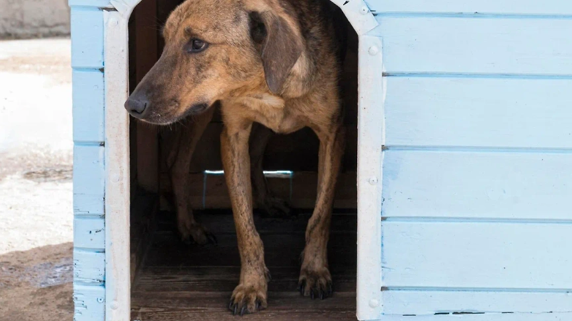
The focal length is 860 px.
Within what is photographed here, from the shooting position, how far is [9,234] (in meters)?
4.90

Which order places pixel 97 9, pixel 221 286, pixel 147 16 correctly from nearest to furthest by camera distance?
pixel 97 9 → pixel 221 286 → pixel 147 16

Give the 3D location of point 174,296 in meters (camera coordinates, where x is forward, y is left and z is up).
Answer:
(3.48, 0.45, -0.55)

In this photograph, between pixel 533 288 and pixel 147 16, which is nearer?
pixel 533 288

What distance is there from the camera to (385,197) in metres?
2.91

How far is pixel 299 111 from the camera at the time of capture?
3431 mm

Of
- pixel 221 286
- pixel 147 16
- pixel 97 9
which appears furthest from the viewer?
pixel 147 16

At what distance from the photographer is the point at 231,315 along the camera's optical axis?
328cm

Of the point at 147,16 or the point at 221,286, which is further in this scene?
the point at 147,16

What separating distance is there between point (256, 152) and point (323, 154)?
0.96 meters

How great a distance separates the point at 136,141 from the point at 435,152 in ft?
6.90

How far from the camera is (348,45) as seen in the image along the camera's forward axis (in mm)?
4564

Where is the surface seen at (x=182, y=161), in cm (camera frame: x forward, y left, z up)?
(419, 50, 0)

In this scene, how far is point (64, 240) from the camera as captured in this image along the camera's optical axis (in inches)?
190

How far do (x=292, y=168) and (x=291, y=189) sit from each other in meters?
0.14

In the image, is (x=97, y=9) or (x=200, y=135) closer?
(x=97, y=9)

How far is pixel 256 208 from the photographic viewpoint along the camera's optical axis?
185 inches

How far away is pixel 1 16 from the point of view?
1147cm

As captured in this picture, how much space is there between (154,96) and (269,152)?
2.04m

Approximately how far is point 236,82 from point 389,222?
2.45ft

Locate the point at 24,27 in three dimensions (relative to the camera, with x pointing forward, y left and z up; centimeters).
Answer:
(1149, 347, 177)

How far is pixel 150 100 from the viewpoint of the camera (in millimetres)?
2868

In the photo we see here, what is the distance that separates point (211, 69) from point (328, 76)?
61cm
